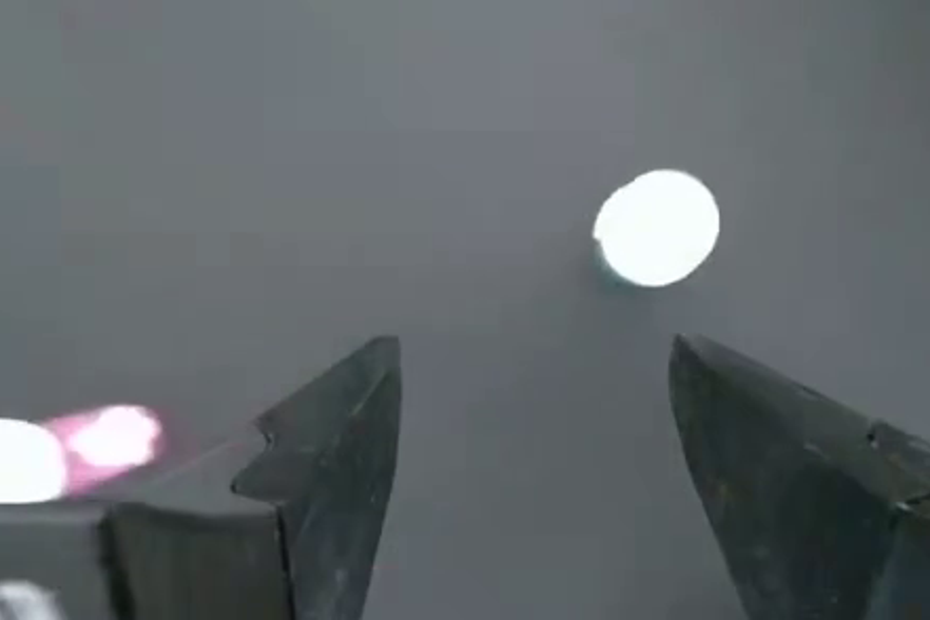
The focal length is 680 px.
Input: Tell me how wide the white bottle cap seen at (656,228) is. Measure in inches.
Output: I'd say 1.2 in.
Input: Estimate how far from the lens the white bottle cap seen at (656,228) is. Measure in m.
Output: Its depth is about 0.174 m.
